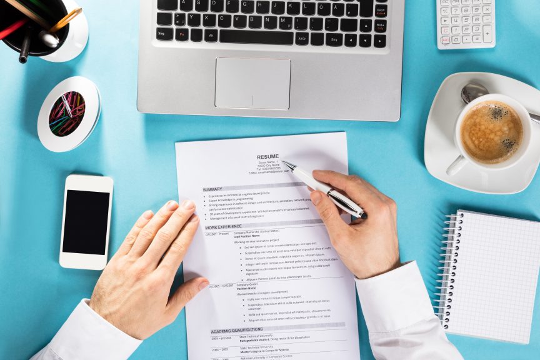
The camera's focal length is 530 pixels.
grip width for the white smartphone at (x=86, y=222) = 58 mm.
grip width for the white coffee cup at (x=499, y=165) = 84 mm.
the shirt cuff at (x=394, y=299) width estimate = 80 mm.
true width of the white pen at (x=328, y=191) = 10 mm.
